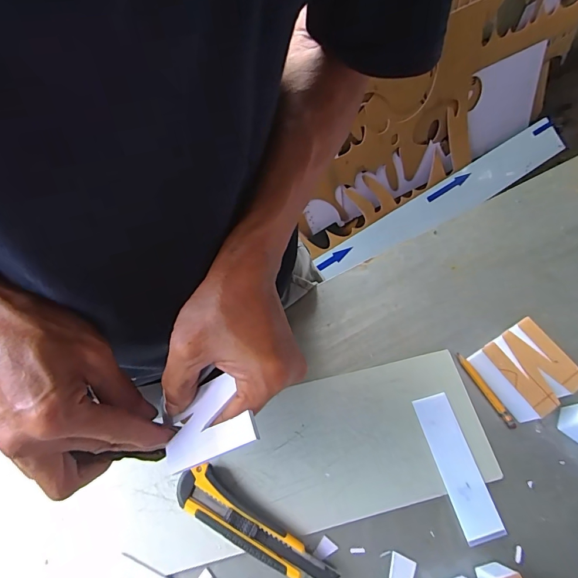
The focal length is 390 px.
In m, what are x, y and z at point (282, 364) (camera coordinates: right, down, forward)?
(-0.004, 0.047, 0.239)

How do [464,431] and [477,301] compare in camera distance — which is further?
[477,301]

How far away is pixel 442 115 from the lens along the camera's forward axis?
137.0 centimetres

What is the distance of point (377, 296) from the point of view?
1.578ft

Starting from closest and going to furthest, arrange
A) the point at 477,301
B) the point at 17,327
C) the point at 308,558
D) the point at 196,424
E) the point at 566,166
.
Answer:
1. the point at 17,327
2. the point at 196,424
3. the point at 308,558
4. the point at 477,301
5. the point at 566,166

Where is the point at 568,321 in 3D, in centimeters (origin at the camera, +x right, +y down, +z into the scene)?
(33.3, 3.9, 46.1)

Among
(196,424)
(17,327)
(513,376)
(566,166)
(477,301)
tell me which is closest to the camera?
(17,327)

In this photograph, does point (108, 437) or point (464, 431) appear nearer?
point (108, 437)

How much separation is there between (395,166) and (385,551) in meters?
1.268

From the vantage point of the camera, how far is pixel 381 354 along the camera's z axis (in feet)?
1.454

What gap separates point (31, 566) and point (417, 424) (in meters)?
0.393

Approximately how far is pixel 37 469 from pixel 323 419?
258 millimetres

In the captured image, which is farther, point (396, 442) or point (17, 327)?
point (396, 442)

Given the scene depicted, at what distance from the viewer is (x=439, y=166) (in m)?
1.455

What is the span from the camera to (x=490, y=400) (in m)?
0.424

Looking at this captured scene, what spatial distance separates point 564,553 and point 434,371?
198 millimetres

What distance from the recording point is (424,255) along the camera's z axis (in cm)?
50.9

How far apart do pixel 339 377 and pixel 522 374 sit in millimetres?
186

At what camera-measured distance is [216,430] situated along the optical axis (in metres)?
0.248

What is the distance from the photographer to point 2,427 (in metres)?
0.213

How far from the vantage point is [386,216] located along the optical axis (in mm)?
1390

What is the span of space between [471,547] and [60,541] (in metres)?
0.387

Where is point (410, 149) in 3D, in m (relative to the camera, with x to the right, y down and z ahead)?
(0.436, -0.502, 1.395)
